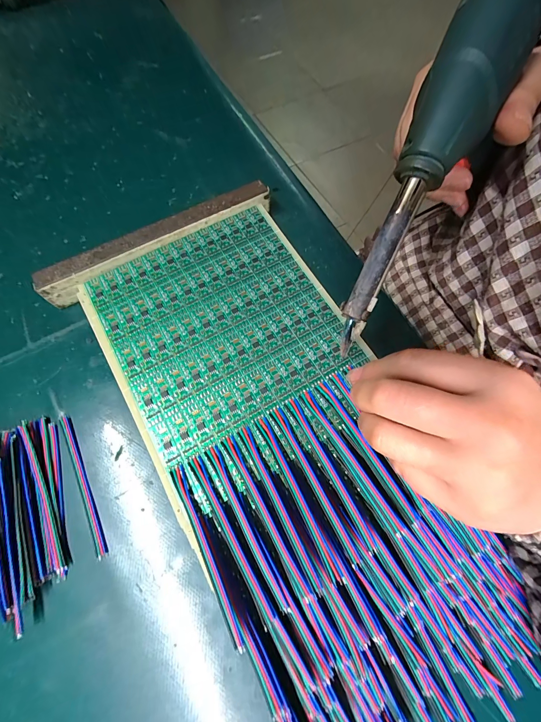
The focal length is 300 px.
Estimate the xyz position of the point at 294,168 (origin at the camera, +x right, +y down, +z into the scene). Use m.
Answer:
(0.117, -0.919, 1.428)

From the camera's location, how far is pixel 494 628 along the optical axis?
0.164m

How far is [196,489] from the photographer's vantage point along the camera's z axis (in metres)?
0.185

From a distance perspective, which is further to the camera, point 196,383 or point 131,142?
point 131,142

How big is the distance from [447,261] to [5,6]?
2.163 ft

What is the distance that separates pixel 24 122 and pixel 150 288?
0.294m

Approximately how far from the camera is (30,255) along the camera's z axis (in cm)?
26.7

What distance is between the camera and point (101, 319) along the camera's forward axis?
224 millimetres

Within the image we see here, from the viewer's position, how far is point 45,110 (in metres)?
0.343

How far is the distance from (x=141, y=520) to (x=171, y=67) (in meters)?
0.514

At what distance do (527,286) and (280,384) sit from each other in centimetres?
16.0

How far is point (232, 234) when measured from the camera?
0.822 feet

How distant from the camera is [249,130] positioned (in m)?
0.323

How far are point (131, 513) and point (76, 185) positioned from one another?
12.23 inches

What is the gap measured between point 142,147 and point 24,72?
0.218 meters

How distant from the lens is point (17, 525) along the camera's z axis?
184 millimetres

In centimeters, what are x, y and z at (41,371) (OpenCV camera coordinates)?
(-17.6, 0.8, 23.0)

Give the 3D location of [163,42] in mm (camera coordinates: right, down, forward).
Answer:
(-142, -425, 399)

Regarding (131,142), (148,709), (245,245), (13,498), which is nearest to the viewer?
(148,709)

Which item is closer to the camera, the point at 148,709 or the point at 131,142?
the point at 148,709

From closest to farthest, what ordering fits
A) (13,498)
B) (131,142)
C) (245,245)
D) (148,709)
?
(148,709) → (13,498) → (245,245) → (131,142)

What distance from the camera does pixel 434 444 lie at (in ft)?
0.435

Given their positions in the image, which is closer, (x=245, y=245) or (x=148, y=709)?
(x=148, y=709)
